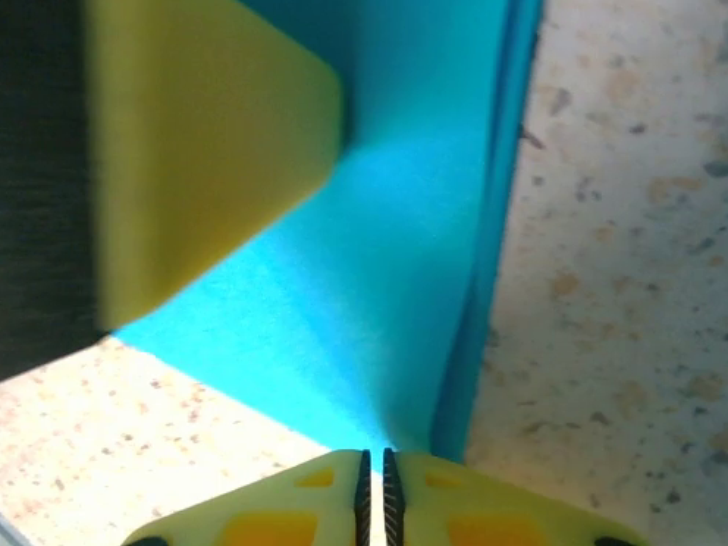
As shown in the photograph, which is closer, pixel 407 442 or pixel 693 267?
pixel 693 267

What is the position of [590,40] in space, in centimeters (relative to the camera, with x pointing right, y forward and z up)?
(2.4, 6.1, 2.5)

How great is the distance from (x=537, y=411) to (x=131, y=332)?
3.80 inches

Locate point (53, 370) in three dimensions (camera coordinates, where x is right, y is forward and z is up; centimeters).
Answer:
(-9.1, 16.9, -2.9)

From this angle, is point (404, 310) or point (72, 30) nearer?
point (72, 30)

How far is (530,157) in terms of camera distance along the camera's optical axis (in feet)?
0.227

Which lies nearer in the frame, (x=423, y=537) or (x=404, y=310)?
(x=423, y=537)

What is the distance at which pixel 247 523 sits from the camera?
70 millimetres

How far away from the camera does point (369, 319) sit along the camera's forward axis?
93mm

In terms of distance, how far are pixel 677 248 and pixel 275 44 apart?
0.164ft

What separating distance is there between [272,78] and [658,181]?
0.044 m

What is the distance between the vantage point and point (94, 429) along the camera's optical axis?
0.552 ft

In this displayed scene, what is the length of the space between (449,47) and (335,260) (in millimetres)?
37

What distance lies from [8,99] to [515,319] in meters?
0.063

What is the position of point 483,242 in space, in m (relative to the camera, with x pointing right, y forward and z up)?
(0.016, 0.077, 0.004)

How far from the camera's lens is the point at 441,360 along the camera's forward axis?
0.088 m

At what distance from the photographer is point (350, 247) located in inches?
3.52

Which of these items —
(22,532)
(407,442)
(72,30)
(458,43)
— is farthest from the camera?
(22,532)

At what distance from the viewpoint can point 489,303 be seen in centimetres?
8.0

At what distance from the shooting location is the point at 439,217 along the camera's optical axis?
0.079 meters

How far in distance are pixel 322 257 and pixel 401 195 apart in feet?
0.064

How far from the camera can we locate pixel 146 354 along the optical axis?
136 mm

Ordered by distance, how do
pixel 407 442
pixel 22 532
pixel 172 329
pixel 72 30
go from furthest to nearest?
pixel 22 532
pixel 172 329
pixel 407 442
pixel 72 30
